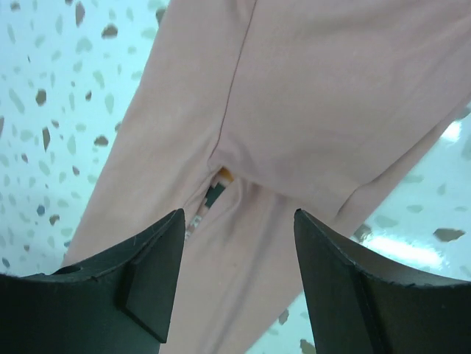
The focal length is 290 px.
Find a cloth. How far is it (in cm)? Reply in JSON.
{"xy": [318, 99], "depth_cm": 23.0}
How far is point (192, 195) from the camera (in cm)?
28.1
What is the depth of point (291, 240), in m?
0.259
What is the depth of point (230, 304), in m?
0.292
